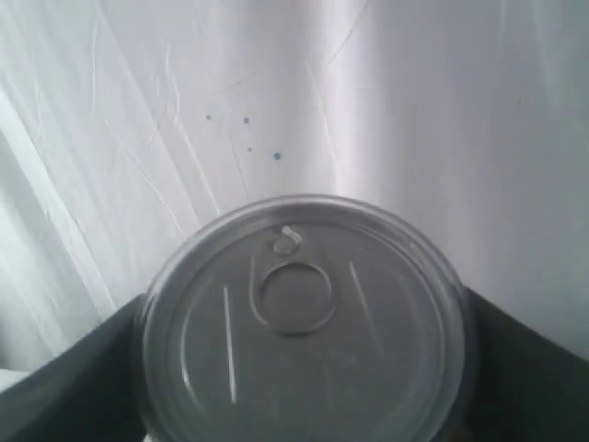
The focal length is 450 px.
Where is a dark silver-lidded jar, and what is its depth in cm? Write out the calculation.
Location: (307, 319)
Edge pixels: (138, 319), (469, 319)
Size in pixels = 469 - 138 = 331 px
Real size: about 7.2 cm
Distance = focal length * real size / size in pixels = 450 * 7.2 / 331 = 9.8 cm
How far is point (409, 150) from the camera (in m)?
0.514
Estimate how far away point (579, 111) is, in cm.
43.6
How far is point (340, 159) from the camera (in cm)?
55.2
